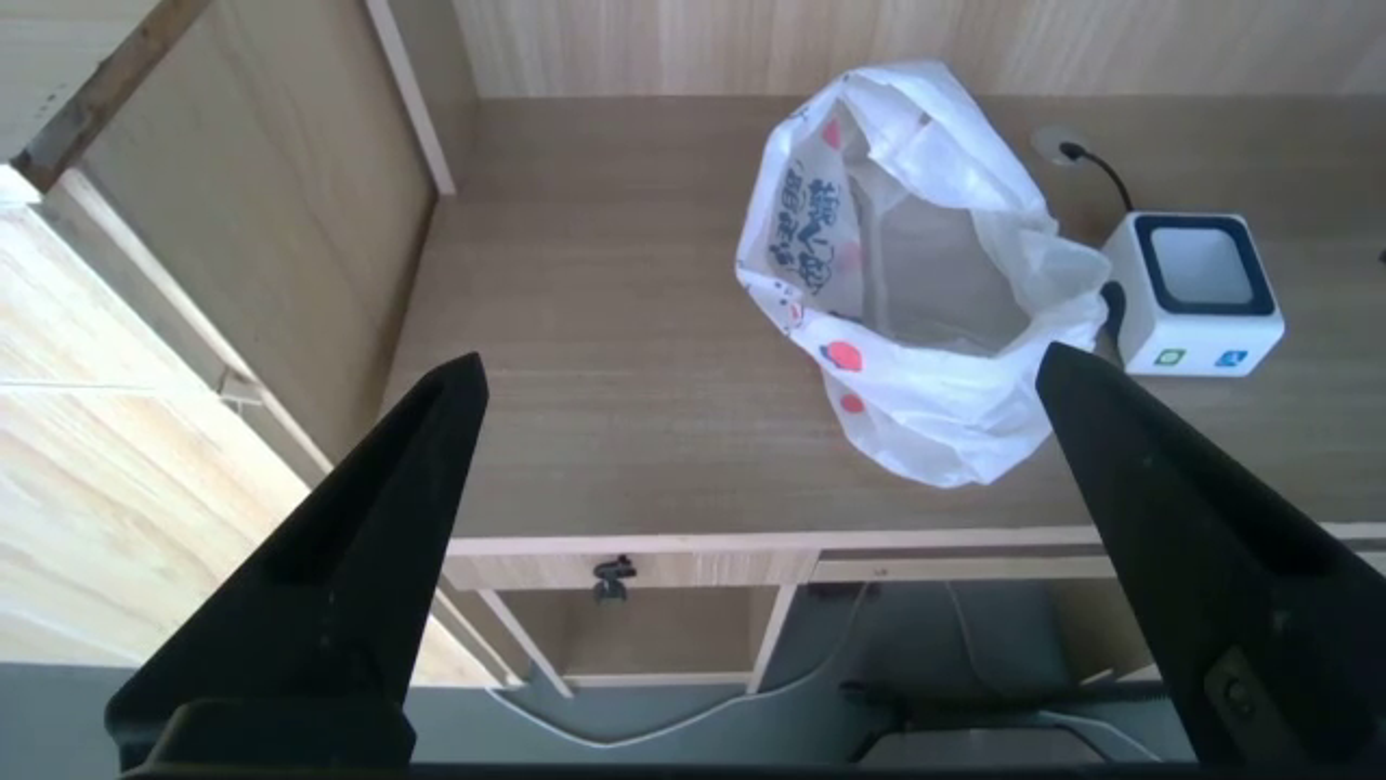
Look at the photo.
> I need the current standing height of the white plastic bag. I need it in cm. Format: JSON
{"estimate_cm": 14.3}
